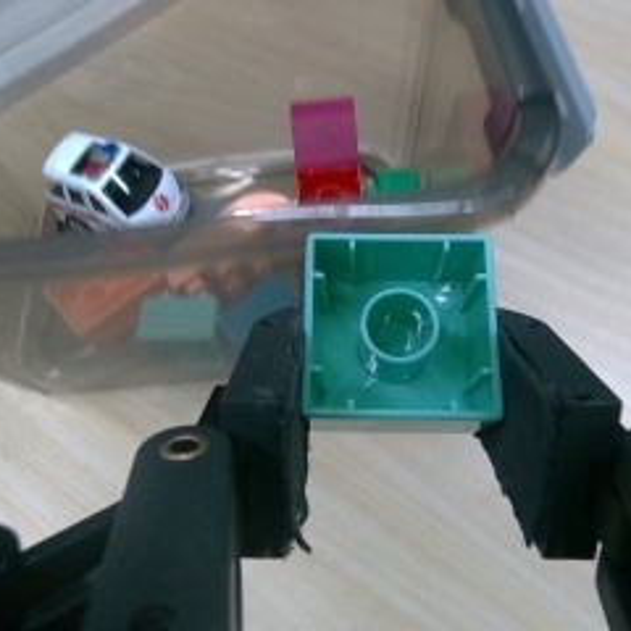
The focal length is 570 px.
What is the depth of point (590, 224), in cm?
28.9
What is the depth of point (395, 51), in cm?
26.2
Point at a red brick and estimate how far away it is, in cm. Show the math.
Location: (327, 145)
Edge pixels: (295, 152), (356, 148)
Size in pixels = sqrt((356 - 295)**2 + (152 - 148)**2) = 61 px
True size ~ 3.0 cm
Distance from the camera = focal length * true size / size in pixels = 570 * 3.0 / 61 = 28.0 cm
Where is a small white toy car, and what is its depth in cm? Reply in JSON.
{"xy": [114, 180], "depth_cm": 26.3}
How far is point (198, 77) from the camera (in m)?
0.349
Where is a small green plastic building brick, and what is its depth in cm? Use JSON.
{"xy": [400, 327], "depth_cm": 10.9}
